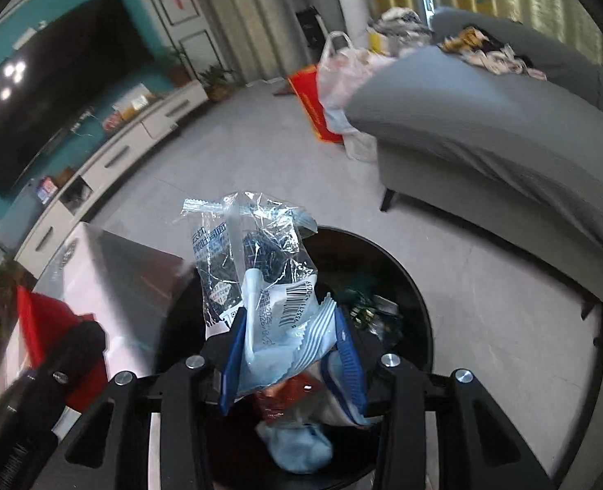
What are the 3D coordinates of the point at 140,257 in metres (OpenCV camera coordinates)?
(-0.433, 0.031, 0.584)

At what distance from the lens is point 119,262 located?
1.524ft

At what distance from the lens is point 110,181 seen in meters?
1.425

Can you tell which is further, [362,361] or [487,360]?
[487,360]

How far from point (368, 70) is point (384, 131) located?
35.6 centimetres

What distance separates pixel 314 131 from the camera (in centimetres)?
114.4

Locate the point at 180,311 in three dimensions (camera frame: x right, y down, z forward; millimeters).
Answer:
(-112, 61, 210)

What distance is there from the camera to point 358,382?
0.232 feet

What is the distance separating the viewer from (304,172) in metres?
0.975

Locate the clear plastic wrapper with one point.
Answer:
[257, 278]

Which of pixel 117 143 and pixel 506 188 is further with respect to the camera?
pixel 117 143

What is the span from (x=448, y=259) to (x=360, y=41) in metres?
1.307

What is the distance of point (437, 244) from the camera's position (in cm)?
63.6

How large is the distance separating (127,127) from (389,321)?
79.40 inches

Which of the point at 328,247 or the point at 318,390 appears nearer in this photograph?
the point at 318,390

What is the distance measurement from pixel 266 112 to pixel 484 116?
147.4cm

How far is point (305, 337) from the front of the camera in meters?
0.105

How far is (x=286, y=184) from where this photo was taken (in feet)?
3.130
